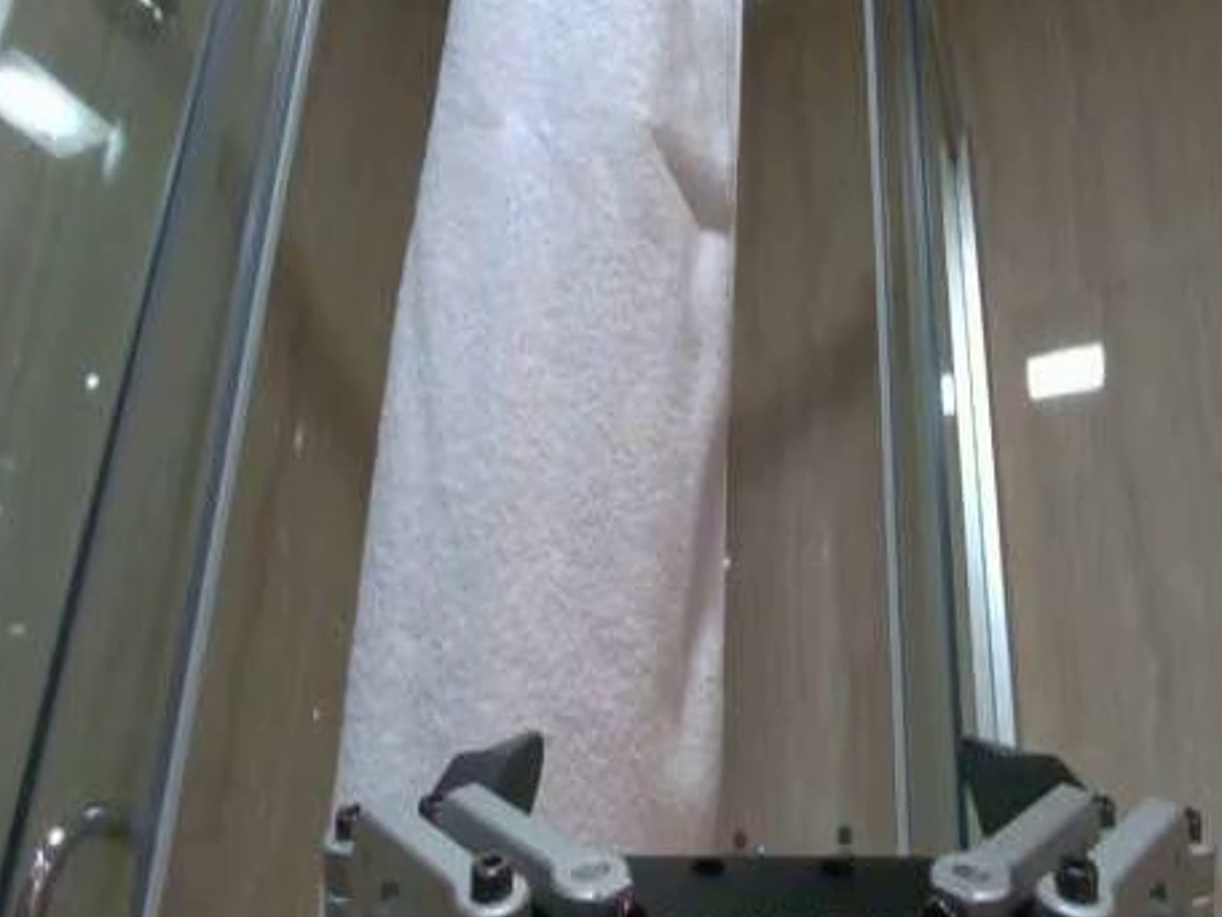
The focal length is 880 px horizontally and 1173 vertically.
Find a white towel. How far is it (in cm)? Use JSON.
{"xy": [542, 585], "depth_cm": 40.0}
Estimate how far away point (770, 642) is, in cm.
120.1
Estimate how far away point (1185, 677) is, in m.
0.988
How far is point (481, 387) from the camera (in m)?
0.433
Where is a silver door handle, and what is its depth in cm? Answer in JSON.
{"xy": [95, 821], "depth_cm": 46.7}
